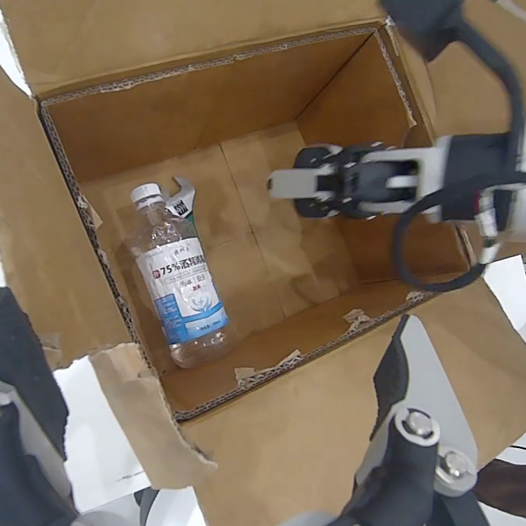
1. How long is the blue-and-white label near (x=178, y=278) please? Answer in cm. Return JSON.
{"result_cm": 9.1}
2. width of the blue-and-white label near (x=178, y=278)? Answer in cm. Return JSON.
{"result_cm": 5.9}
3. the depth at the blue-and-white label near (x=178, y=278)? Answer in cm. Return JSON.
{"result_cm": 34.7}
